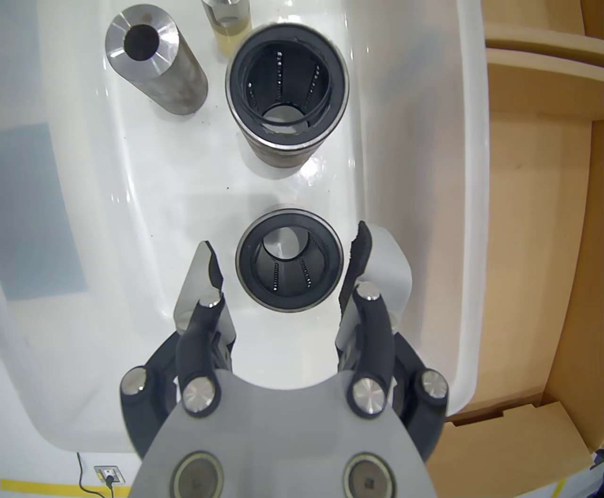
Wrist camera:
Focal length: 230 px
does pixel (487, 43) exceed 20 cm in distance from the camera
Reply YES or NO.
NO.

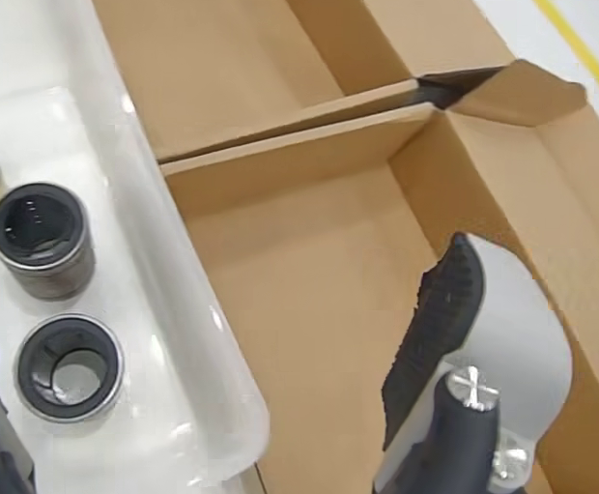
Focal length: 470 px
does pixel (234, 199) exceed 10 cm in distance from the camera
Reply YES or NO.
YES.

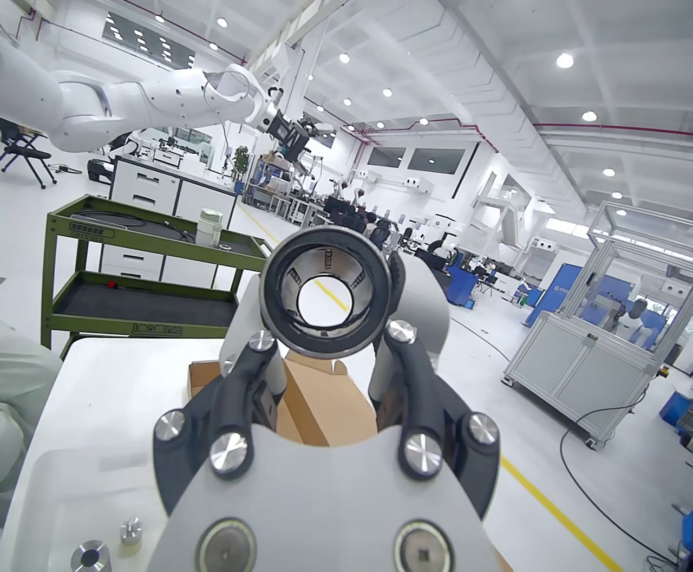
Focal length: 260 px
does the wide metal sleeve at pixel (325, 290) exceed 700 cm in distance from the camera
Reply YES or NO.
NO.

